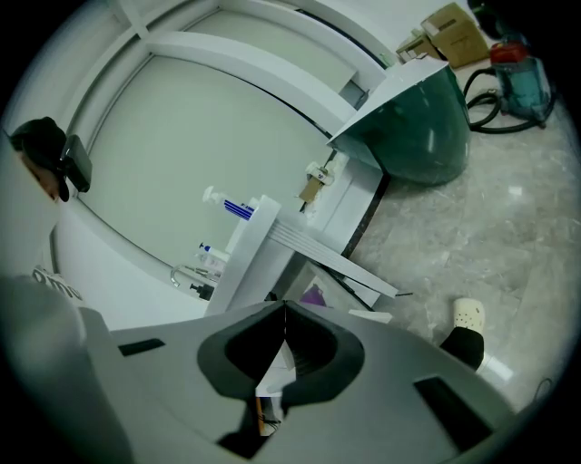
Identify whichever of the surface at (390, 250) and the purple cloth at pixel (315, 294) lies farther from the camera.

surface at (390, 250)

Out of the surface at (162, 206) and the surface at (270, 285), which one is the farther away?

surface at (162, 206)

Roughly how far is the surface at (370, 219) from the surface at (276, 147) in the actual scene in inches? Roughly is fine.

35

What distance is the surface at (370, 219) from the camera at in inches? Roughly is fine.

38

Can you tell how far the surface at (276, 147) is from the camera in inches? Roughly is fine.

35

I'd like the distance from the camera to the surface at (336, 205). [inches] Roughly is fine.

34

